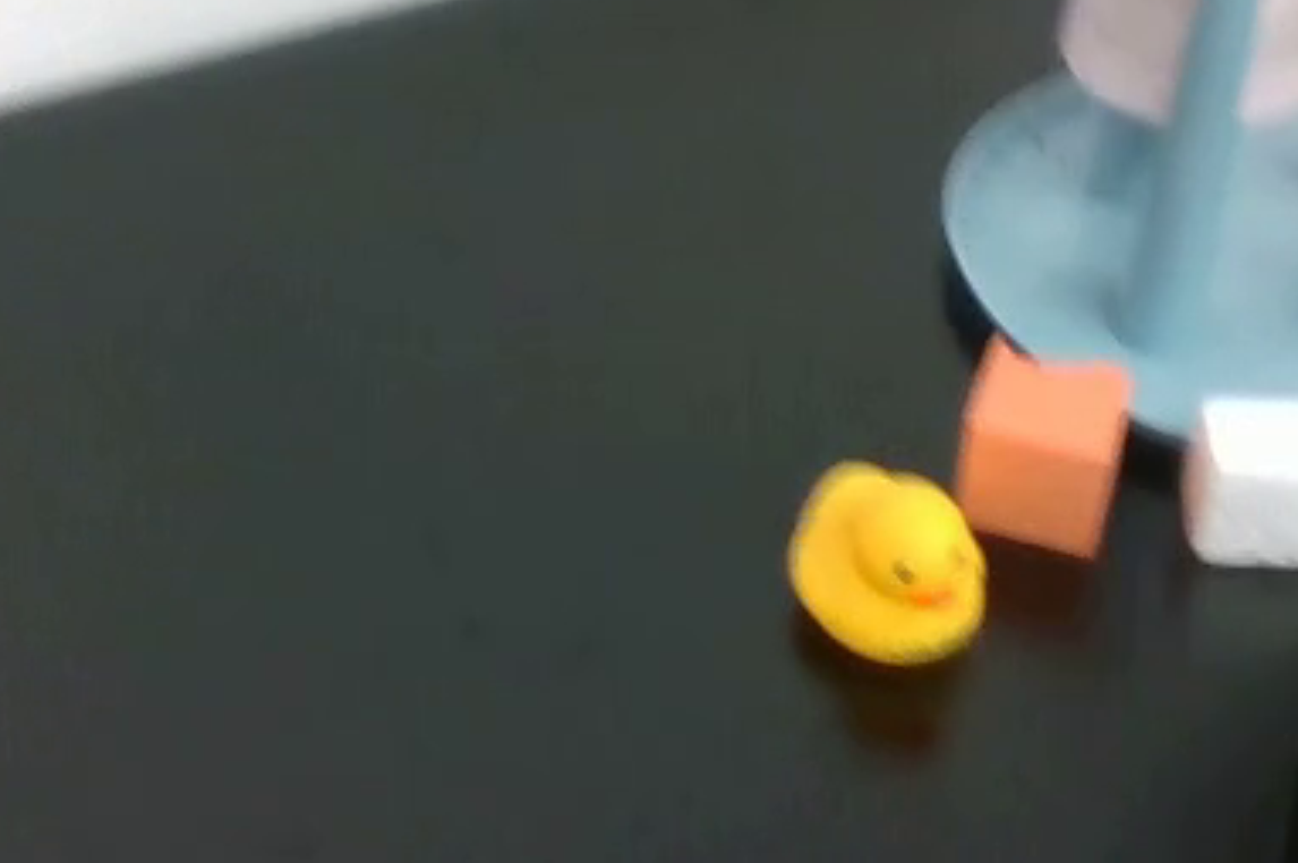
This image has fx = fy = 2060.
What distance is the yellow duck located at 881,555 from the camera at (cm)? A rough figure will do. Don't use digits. forty-nine centimetres
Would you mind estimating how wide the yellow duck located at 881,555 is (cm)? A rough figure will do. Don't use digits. five centimetres
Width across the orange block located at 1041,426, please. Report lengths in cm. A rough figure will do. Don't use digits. four centimetres
